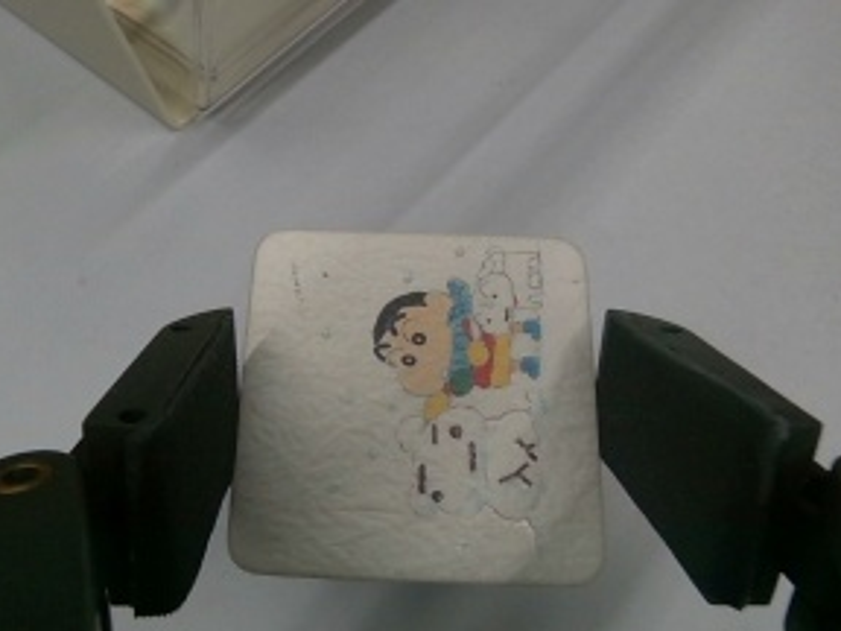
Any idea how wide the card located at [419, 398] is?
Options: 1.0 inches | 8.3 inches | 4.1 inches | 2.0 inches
2.0 inches
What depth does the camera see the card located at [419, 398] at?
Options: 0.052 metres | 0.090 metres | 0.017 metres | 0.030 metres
0.090 metres
